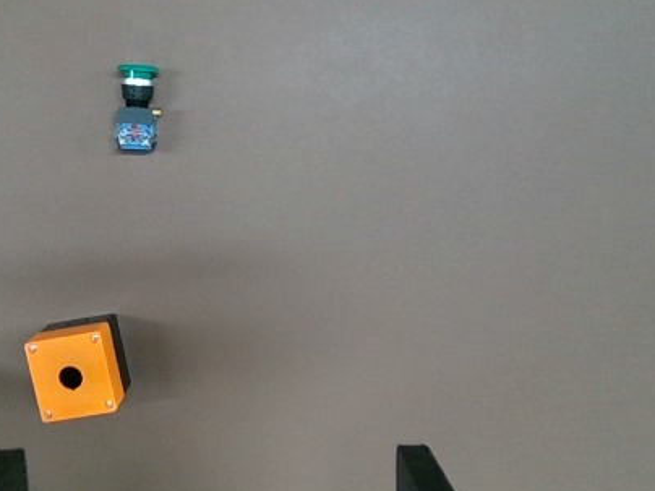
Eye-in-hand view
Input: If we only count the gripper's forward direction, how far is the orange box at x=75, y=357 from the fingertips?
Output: About 0.398 meters.
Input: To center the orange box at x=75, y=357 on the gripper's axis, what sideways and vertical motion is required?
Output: Move the gripper 0.147 meters to the left and 0.103 meters down.
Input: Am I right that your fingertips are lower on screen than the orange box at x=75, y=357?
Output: Yes.
